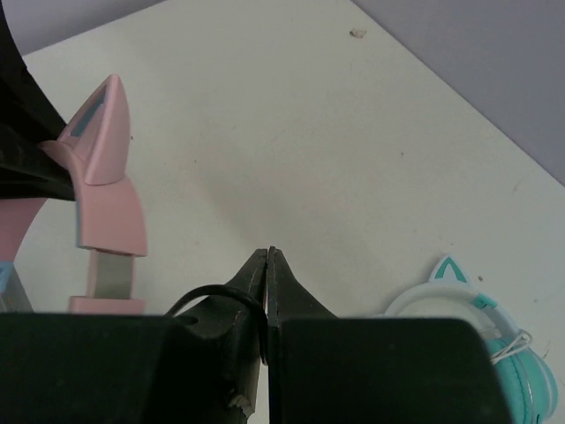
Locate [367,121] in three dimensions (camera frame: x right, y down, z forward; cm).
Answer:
(13.5, -15.3, 55.1)

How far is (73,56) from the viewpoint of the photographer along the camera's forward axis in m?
0.576

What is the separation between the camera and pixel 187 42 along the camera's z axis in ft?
1.978

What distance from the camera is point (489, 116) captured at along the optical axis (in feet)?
1.849

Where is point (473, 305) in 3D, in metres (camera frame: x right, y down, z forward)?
(0.235, 0.108, 0.422)

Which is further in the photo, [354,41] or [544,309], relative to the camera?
[354,41]

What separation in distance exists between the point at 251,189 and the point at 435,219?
10.40 inches

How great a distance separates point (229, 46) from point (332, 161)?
0.942 feet

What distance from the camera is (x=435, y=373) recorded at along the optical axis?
0.030 m

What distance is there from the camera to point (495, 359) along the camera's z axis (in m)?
0.345

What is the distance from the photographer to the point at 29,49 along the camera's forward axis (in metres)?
0.589

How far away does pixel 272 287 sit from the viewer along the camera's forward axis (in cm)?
9.8

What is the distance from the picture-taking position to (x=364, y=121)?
21.67 inches

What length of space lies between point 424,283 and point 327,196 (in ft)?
0.567

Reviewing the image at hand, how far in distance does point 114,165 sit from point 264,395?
127 millimetres

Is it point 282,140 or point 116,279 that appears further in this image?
point 282,140

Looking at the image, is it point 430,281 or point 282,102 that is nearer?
point 430,281

